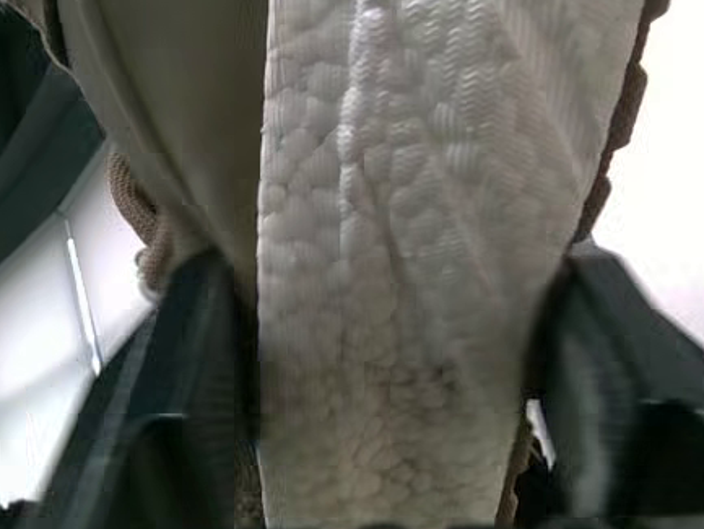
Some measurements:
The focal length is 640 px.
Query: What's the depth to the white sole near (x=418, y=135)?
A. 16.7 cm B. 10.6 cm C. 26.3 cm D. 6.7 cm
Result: D
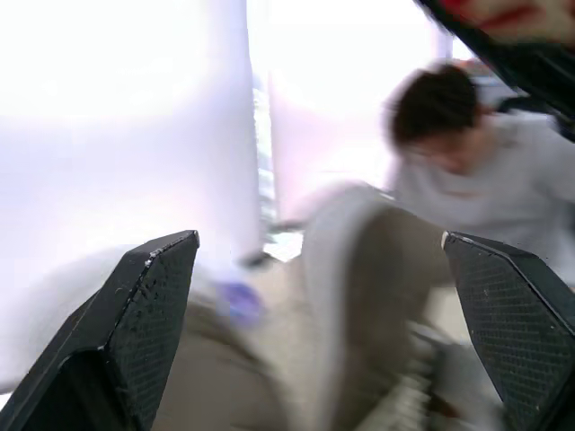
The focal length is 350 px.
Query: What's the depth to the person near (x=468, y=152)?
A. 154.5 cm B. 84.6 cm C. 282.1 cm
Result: B
